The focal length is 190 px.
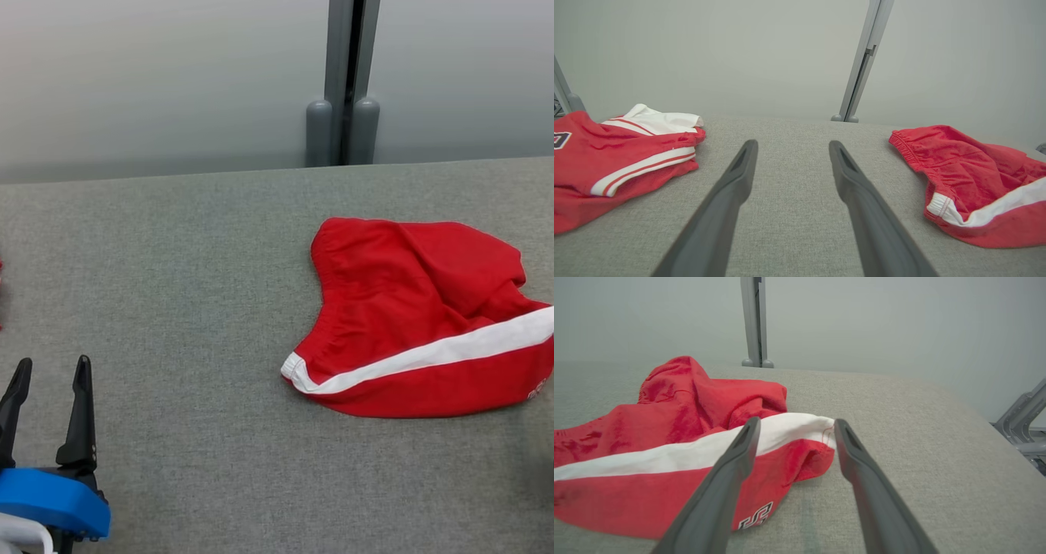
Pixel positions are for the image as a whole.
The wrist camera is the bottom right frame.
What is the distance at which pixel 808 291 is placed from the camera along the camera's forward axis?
49.1 centimetres

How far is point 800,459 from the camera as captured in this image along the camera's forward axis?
0.140m

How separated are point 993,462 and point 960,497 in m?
0.085

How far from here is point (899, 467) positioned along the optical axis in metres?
0.191

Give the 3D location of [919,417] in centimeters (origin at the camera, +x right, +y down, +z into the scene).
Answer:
(16.8, 0.6, 25.9)

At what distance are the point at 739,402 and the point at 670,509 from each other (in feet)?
0.301

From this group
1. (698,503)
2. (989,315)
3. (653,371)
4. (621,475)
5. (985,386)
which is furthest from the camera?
(985,386)

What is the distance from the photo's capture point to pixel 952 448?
219 mm

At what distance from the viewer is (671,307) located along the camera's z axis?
521 mm

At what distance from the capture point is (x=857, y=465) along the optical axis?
76 millimetres

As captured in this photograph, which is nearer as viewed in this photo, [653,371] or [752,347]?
[653,371]

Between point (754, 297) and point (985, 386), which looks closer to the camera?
point (754, 297)

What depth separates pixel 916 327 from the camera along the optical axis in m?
0.535

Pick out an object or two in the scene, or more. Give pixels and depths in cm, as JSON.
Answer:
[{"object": "shorts", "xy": [670, 439], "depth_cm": 15.7}]

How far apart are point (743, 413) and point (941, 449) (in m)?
0.226

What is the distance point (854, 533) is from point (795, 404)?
0.535ft

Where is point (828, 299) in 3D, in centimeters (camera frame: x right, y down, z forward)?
(8.0, -30.6, 50.1)

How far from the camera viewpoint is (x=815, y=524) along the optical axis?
14.5cm
